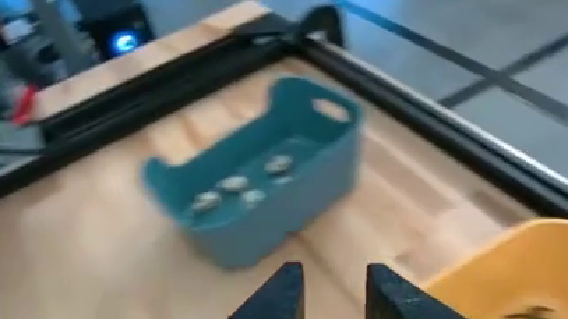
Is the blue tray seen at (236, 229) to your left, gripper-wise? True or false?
True.
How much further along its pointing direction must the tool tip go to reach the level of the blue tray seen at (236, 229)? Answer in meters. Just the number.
0.16
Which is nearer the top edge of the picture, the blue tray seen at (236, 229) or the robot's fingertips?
The blue tray seen at (236, 229).
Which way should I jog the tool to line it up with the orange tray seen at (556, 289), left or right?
right
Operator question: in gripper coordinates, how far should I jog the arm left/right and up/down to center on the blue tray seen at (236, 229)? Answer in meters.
left: 0.05, down: 0.05
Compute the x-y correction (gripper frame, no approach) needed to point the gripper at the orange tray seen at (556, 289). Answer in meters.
right: 0.13, down: 0.07
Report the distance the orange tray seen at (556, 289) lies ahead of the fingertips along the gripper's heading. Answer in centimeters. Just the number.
12
